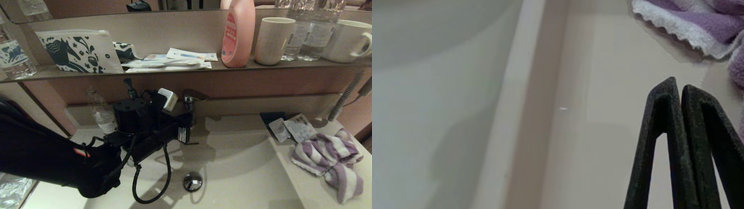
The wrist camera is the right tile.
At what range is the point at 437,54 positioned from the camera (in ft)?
1.327

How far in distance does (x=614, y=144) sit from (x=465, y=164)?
0.098 m

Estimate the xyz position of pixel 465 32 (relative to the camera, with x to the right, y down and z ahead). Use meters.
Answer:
(-0.074, -0.059, 0.406)

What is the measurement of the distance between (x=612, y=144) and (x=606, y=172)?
20mm

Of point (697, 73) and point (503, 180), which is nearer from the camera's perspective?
point (503, 180)

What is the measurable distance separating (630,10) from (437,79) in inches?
6.23

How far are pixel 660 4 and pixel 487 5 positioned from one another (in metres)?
0.148

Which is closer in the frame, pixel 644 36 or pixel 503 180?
pixel 503 180

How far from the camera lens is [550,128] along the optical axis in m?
0.305

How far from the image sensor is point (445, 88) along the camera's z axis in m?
0.374

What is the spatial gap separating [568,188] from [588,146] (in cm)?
3.1

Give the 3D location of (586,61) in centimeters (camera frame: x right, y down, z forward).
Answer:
(2.1, -3.1, 33.9)

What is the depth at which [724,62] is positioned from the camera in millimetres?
314

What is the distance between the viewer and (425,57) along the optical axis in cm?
40.8

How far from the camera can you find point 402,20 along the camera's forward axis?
45.3 cm

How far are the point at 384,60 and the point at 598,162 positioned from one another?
0.229m

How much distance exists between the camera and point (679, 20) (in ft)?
1.039

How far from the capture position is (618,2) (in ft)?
1.226

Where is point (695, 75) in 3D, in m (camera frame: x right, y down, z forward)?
(0.096, -0.020, 0.313)

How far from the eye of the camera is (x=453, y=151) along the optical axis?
0.329 meters

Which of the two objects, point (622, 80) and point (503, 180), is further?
point (622, 80)
